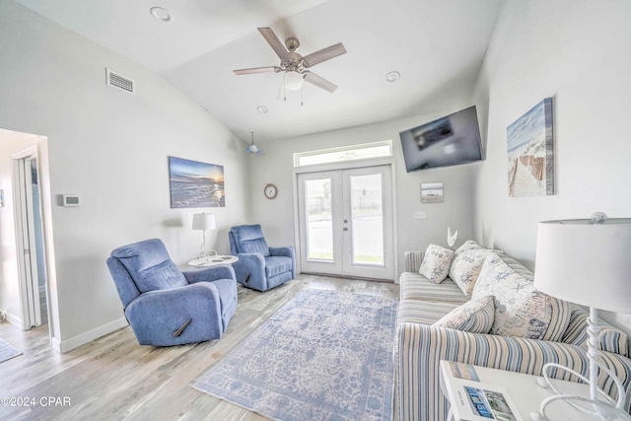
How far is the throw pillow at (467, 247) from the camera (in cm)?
253.1
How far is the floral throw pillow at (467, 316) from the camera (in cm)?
120.3
